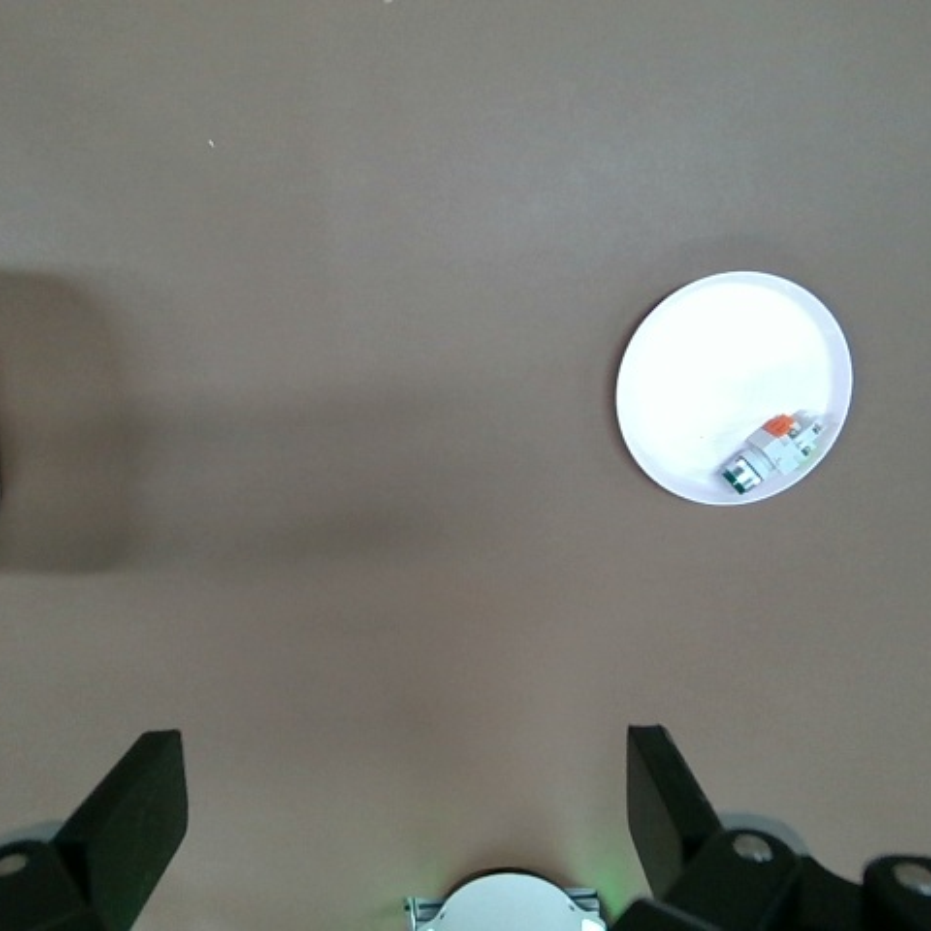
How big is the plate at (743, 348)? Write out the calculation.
Physical span: about 18.5 cm
Edges: (617, 388), (850, 388)
Span in the image = 850 - 617 = 233 px
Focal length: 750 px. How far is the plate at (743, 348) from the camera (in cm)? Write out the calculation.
Depth = focal length * physical span / span in the image = 750 * 18.5 / 233 = 59.5 cm
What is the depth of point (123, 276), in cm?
59.1
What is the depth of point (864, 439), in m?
0.613
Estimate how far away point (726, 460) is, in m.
0.614
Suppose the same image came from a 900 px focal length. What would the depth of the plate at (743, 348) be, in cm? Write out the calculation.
Depth = focal length * physical span / span in the image = 900 * 18.5 / 233 = 71.5 cm
